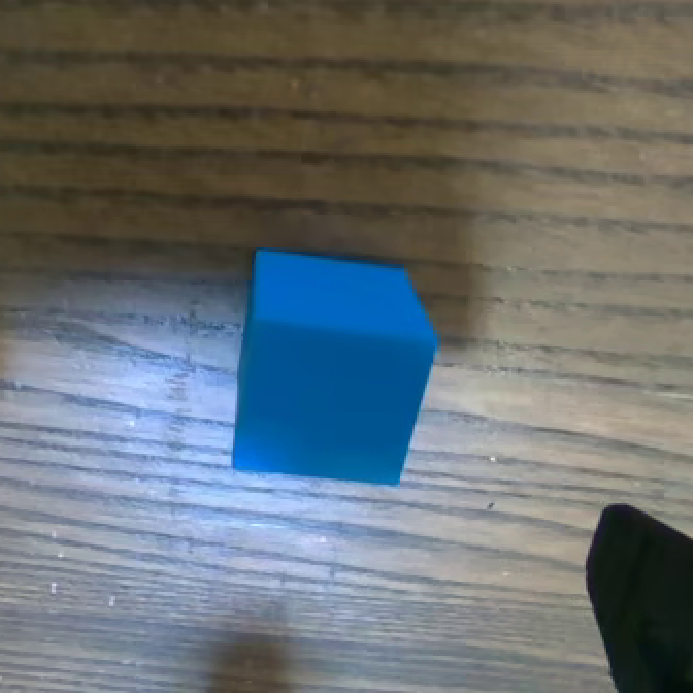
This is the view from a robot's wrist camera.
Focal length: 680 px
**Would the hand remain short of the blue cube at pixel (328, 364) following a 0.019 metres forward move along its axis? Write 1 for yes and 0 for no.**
0

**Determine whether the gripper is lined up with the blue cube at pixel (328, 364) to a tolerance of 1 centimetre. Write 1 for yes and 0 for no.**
0

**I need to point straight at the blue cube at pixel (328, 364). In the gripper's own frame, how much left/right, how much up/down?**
right: 0.008 metres; up: 0.025 metres

